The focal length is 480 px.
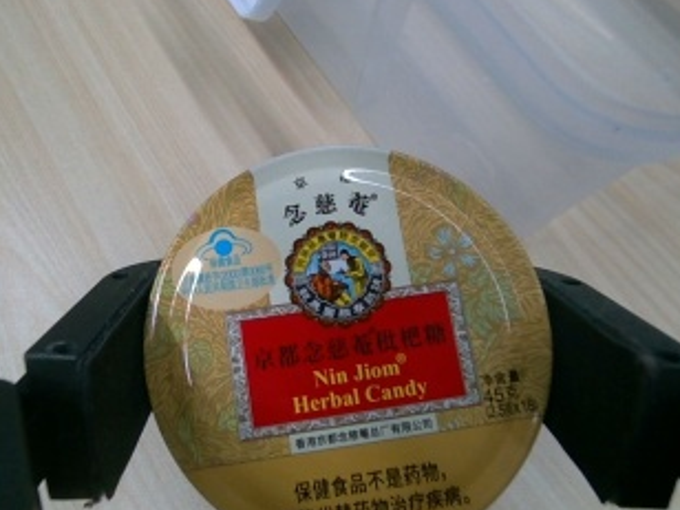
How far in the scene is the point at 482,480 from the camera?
7.9cm

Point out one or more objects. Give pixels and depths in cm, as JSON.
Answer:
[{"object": "box", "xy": [526, 65], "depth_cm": 25.5}, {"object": "round gold candy tin", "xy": [349, 343], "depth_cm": 7.8}]

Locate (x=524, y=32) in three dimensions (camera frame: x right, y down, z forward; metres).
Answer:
(0.095, -0.117, 0.261)

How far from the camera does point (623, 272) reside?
227 millimetres

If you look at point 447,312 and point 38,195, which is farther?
point 38,195

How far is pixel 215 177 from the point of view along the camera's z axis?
21.4 centimetres

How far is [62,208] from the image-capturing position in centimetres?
20.0

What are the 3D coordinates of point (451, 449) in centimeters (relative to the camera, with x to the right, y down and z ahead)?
(1.7, 3.1, 7.8)

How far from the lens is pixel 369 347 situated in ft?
0.256

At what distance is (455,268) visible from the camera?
0.267ft

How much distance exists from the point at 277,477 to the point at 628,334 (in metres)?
0.057

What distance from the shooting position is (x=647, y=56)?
266 millimetres

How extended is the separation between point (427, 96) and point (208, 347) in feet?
0.658

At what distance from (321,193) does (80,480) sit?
5.6 cm

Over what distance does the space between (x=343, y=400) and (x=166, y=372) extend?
0.029 m

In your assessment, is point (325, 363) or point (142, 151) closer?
point (325, 363)

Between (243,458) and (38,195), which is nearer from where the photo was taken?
(243,458)

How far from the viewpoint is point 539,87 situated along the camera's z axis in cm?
25.2
